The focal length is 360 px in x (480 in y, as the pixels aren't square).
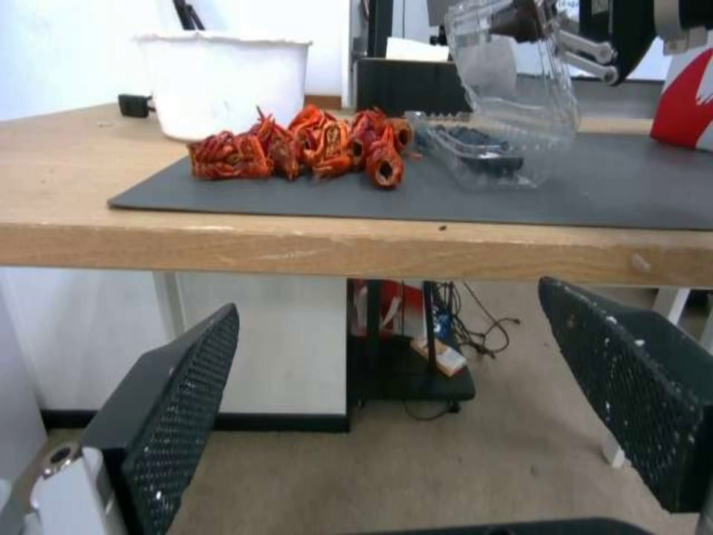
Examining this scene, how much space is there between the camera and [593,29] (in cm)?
26.5

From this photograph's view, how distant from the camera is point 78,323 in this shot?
108.5 centimetres

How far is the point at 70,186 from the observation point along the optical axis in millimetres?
294

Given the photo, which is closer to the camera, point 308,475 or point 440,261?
point 440,261

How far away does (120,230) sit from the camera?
22.8 centimetres

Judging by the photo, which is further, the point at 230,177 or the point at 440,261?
the point at 230,177

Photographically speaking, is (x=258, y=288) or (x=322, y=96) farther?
(x=258, y=288)

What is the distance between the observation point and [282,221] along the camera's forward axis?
24.4 centimetres

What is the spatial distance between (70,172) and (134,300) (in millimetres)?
839

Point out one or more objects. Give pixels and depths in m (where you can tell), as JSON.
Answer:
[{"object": "dark berries", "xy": [476, 146]}, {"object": "lid", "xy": [516, 81], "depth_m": 0.289}]

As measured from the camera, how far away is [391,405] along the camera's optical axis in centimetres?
128.8

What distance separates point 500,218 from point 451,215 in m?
0.033

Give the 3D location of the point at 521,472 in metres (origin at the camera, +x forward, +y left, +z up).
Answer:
(1.107, -0.511, -0.463)

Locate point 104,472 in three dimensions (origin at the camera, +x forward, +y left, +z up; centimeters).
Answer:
(6.8, 4.8, -2.9)

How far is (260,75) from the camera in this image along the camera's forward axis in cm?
42.1

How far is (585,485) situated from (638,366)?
1276 mm

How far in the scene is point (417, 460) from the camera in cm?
112.7

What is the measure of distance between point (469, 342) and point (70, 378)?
146.8 centimetres
